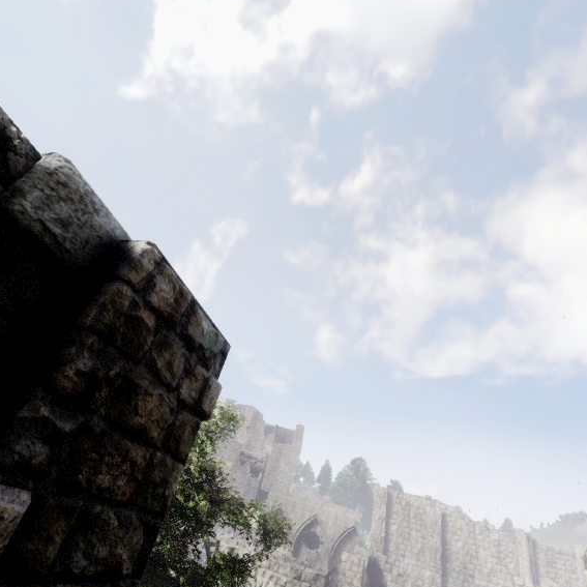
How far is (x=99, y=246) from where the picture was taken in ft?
6.35

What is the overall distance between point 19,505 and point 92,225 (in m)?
1.40

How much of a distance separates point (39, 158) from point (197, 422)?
1.95 meters

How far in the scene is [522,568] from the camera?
34.9m

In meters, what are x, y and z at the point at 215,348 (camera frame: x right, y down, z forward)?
(-0.65, 0.46, 2.70)

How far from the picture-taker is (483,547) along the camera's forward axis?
3012 cm

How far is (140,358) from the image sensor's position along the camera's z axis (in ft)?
6.29

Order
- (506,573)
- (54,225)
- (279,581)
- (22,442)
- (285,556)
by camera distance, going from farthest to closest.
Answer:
(506,573), (285,556), (279,581), (54,225), (22,442)

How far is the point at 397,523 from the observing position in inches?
1291

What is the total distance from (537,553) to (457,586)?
1363 centimetres

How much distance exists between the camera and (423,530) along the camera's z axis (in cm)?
3190

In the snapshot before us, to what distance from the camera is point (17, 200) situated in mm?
1526

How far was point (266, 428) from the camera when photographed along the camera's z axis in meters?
68.1

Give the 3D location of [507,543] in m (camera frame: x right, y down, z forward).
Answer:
(23.57, 27.70, 36.70)

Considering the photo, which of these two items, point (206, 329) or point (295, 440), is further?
point (295, 440)

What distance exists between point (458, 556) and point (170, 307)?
40135 mm

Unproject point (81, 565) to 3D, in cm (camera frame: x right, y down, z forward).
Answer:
(-106, 136, 156)

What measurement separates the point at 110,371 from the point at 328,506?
40.4 m

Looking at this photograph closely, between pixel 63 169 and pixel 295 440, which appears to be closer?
pixel 63 169

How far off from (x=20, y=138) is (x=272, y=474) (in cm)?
6195

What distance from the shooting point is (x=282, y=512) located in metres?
35.2

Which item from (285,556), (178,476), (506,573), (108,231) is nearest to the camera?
(108,231)

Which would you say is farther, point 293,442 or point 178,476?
point 293,442
